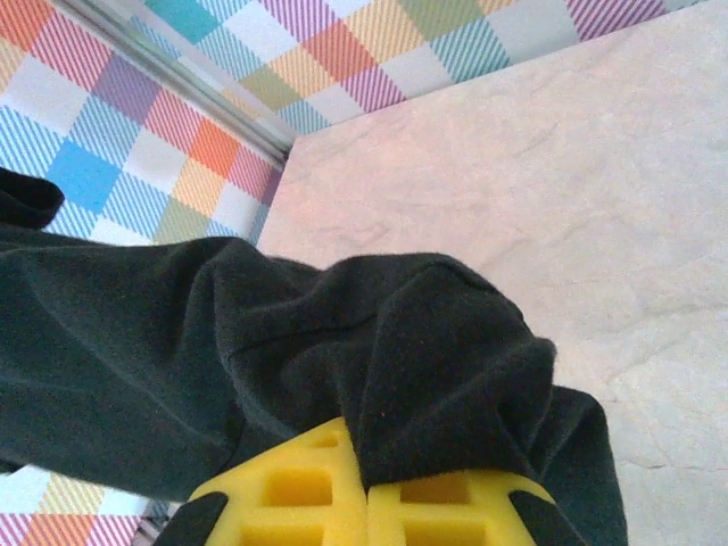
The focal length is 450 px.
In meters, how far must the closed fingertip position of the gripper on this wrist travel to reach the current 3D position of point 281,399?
0.021

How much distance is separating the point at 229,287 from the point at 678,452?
36.7cm

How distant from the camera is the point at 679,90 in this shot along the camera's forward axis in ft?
1.435

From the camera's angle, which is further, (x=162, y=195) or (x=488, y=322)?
(x=162, y=195)

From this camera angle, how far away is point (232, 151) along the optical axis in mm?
889

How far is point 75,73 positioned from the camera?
0.686 metres

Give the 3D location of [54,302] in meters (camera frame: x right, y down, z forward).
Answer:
(-0.098, 0.009, 0.142)

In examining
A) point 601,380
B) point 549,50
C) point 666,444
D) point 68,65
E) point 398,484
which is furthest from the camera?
point 68,65

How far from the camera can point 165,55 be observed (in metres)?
0.765

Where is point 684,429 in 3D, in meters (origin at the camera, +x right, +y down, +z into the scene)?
(0.244, 0.116, 0.332)

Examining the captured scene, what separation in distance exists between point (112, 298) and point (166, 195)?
2.358 ft

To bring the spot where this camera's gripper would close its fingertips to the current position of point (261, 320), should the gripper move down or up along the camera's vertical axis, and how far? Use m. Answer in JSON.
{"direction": "up", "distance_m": 0.024}

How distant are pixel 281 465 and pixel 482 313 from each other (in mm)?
47

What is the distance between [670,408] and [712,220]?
0.165 metres

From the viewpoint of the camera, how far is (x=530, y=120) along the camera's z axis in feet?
1.781

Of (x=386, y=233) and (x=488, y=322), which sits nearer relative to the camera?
(x=488, y=322)

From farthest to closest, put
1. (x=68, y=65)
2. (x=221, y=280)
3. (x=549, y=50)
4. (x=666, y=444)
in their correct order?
(x=68, y=65) → (x=549, y=50) → (x=666, y=444) → (x=221, y=280)

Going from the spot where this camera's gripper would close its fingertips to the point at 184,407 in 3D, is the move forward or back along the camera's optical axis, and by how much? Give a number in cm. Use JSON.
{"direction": "forward", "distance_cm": 3.8}

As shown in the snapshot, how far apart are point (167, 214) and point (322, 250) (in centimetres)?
29.9

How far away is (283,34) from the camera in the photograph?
0.667m

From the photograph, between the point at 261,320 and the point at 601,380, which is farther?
the point at 601,380

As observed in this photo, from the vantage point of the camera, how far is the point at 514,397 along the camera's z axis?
0.080 meters

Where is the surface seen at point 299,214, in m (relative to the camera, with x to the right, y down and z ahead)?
(-0.104, -0.106, 0.792)

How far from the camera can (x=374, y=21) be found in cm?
60.5

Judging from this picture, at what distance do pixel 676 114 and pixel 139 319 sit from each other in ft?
1.663

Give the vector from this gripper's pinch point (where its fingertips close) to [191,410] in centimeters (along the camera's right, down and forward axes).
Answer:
(-5.1, 0.5, 3.8)

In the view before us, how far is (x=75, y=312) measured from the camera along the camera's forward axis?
138 millimetres
